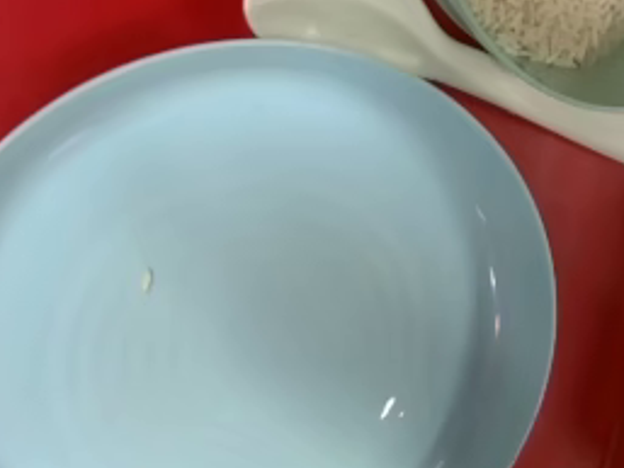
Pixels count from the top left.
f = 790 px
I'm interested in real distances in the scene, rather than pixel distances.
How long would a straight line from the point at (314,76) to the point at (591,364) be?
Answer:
15.2 cm
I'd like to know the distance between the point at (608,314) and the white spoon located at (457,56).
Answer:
11.6 cm
